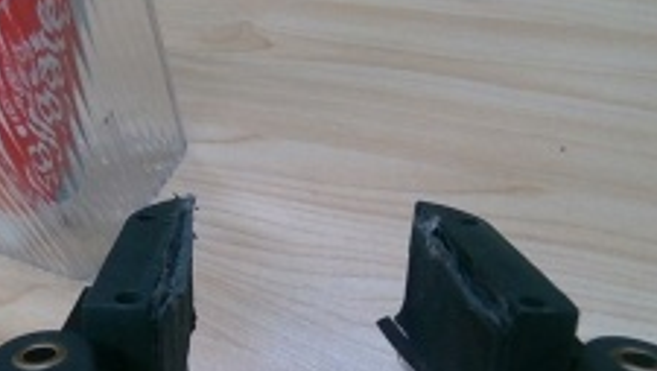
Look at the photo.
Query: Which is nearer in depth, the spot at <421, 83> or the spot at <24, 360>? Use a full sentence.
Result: In the comparison between the spot at <421, 83> and the spot at <24, 360>, the closer to the camera is the spot at <24, 360>.
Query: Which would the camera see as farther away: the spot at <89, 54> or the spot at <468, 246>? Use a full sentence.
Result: Of the spot at <89, 54> and the spot at <468, 246>, the camera is farther from the spot at <89, 54>.
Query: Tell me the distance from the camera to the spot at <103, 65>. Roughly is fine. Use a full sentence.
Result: The range from the camera to the spot at <103, 65> is 0.20 metres.
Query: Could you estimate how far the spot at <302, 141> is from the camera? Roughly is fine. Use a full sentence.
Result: Measured from the camera, the spot at <302, 141> is 0.27 metres away.
